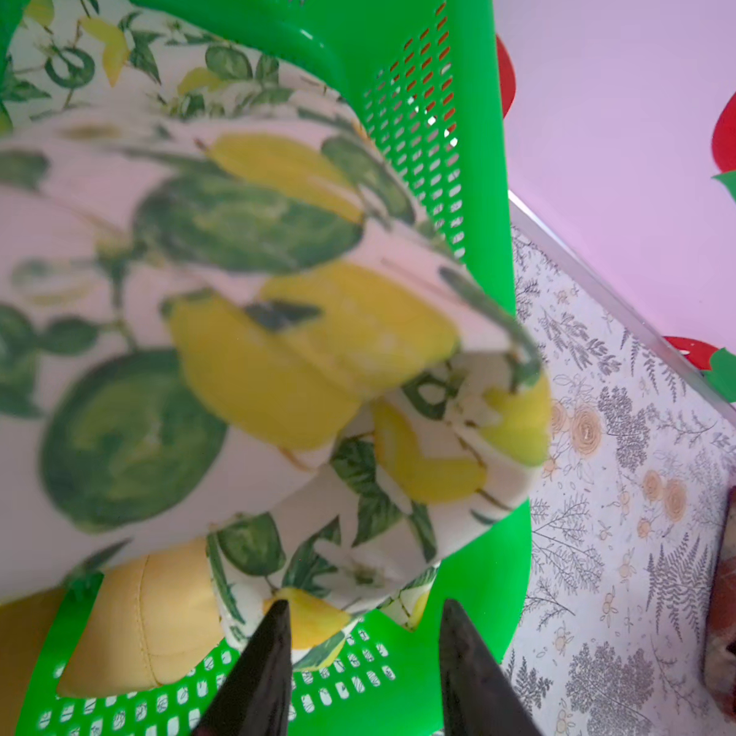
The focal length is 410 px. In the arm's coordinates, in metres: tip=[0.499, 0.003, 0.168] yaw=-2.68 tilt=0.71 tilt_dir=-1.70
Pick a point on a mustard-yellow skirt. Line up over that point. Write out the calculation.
Mustard-yellow skirt: pixel (153, 618)
Spot straight below the gripper: (352, 611)
Error right in the image: about -0.045 m
Error up in the image: about -0.022 m
Image right, in the arm's axes = (cos(yaw), sin(yaw)) = (cos(-2.68), sin(-2.68)) = (-0.895, -0.445)
Image up, in the arm's axes = (-sin(yaw), cos(yaw)) = (0.445, -0.895)
Move = error right * image right + error up * image up = -0.045 * (-0.895, -0.445) + (-0.022) * (0.445, -0.895) = (0.030, 0.040) m
Target = tip + move = (0.499, 0.003) + (0.030, 0.040) = (0.529, 0.043) m
Length of the move = sqrt(0.030^2 + 0.040^2) = 0.050 m
Lined up to begin with (within 0.02 m)? 0.050 >= 0.02, so no
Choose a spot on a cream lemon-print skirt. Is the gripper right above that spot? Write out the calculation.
Cream lemon-print skirt: pixel (116, 319)
Spot straight below the gripper: (352, 611)
Error right in the image: about -0.049 m
Error up in the image: about 0.052 m
Image right, in the arm's axes = (cos(yaw), sin(yaw)) = (cos(-2.68), sin(-2.68)) = (-0.895, -0.445)
Image up, in the arm's axes = (-sin(yaw), cos(yaw)) = (0.445, -0.895)
Move = error right * image right + error up * image up = -0.049 * (-0.895, -0.445) + 0.052 * (0.445, -0.895) = (0.067, -0.025) m
Target = tip + move = (0.499, 0.003) + (0.067, -0.025) = (0.566, -0.022) m
Length of the move = sqrt(0.067^2 + (-0.025)^2) = 0.072 m
Lined up (within 0.02 m)? 0.072 >= 0.02, so no
